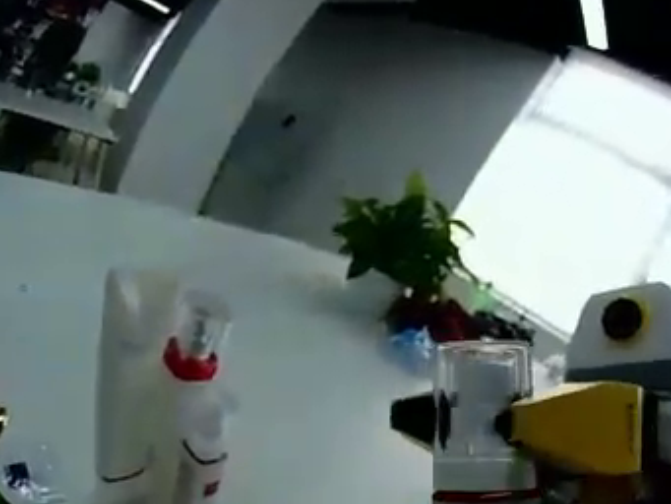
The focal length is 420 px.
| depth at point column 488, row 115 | 2420 mm |
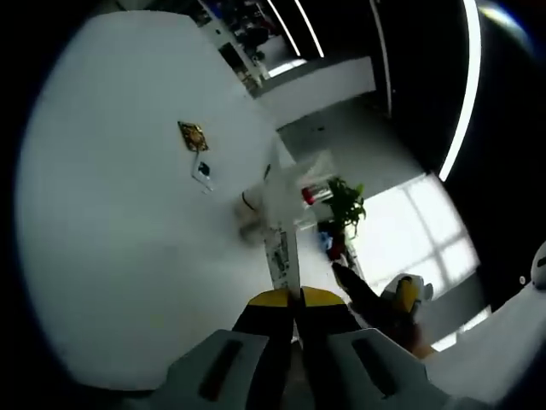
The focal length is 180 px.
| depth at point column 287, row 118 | 2707 mm |
